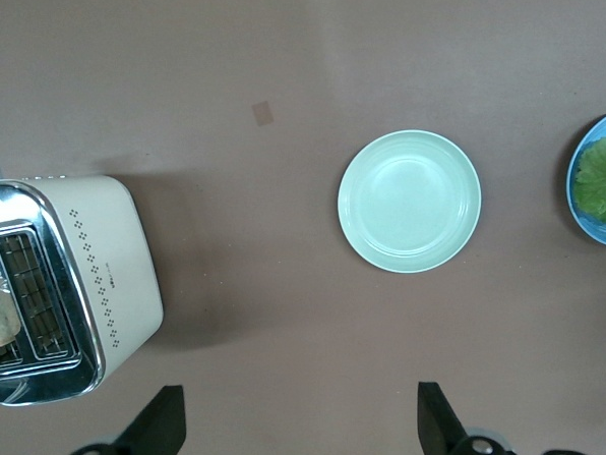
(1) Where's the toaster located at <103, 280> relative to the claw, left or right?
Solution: Left, I think.
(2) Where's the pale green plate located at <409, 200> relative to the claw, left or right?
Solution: Right, I think.
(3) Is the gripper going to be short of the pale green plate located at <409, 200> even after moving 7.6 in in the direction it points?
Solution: yes
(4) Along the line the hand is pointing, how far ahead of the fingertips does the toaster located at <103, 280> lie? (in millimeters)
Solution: Roughly 289 mm.
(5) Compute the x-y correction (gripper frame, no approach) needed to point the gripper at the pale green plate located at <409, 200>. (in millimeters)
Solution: You'd move 124 mm right and 89 mm up.
